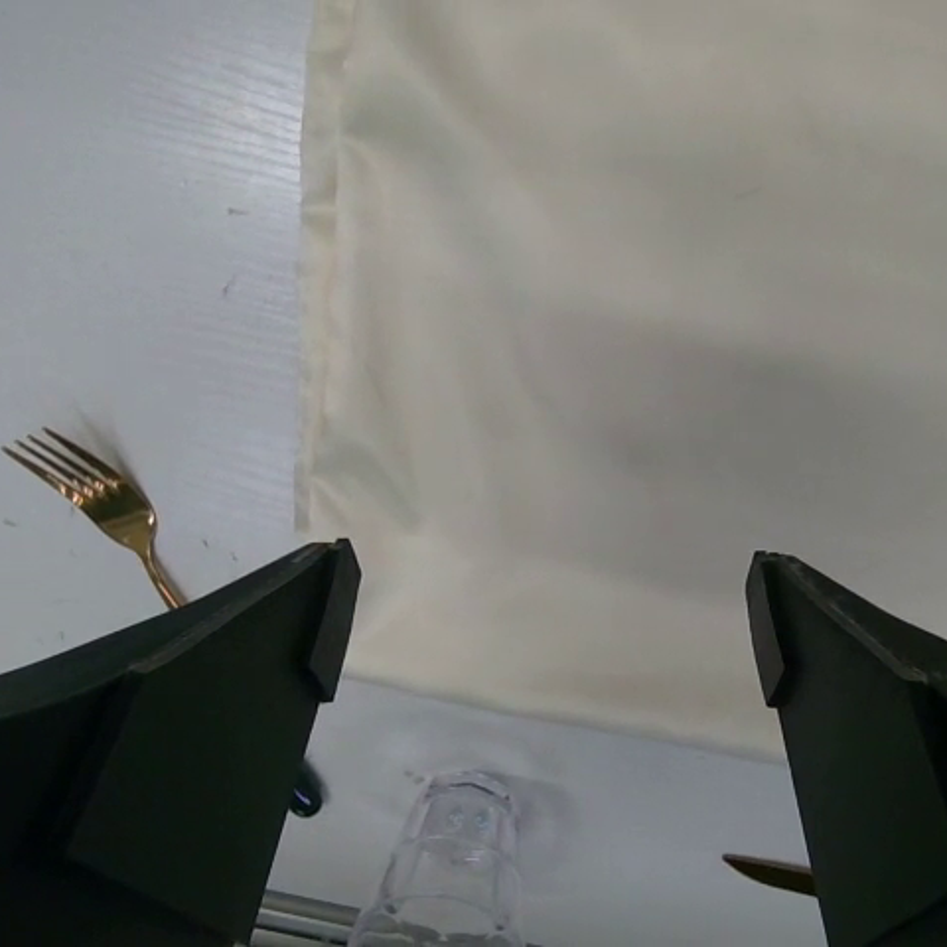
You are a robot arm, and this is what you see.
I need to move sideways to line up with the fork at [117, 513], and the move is 17.1 centimeters left.
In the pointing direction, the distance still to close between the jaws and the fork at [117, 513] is 9.4 centimeters.
